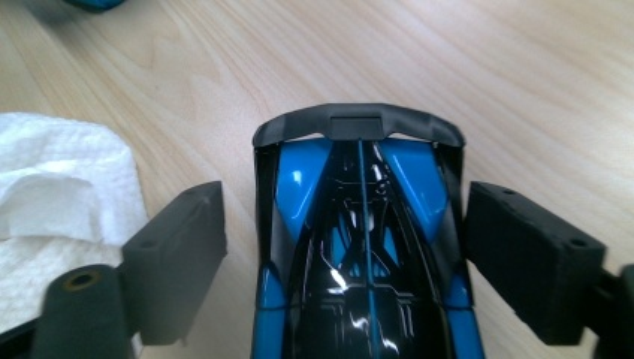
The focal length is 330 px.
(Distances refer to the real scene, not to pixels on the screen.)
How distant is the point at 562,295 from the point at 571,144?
112 mm

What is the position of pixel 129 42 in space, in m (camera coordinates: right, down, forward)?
(-0.099, -0.073, 0.172)

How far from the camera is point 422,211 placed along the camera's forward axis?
95 millimetres

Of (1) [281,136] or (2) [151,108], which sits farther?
(2) [151,108]

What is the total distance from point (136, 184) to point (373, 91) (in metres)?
0.112

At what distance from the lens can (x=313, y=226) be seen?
9.4 cm

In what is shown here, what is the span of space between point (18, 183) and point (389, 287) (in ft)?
0.435

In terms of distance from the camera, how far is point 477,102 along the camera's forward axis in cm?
15.3

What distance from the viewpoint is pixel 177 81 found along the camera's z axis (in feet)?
0.523

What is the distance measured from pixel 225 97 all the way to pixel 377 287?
113mm

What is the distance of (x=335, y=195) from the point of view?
9.7cm

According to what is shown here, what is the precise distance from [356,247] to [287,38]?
5.04 inches

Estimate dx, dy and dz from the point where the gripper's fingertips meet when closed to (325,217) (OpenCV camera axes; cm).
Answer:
(-0.6, 0.5, -1.8)

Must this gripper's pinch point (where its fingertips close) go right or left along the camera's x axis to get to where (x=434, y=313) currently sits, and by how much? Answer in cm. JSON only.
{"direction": "right", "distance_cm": 2.2}

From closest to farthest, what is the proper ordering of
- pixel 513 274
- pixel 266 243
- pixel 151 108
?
pixel 513 274
pixel 266 243
pixel 151 108

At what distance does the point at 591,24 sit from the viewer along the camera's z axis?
0.177 m

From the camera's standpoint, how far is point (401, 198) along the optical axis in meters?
0.097

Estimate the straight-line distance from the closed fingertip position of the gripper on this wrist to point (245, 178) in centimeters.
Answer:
4.5

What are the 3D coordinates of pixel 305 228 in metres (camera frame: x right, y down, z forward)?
(-0.003, 0.014, 0.095)

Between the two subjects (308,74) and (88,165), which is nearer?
(88,165)

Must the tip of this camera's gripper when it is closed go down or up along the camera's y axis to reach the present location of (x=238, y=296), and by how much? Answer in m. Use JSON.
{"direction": "down", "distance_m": 0.035}

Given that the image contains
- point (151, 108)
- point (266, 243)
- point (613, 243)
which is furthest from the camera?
point (151, 108)

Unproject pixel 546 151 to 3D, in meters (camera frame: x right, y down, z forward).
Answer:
(0.101, -0.012, 0.141)

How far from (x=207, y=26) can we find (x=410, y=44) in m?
0.110

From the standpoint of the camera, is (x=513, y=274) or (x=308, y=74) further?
(x=308, y=74)

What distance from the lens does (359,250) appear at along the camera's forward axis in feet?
0.294

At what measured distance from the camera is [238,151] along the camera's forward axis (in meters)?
0.141
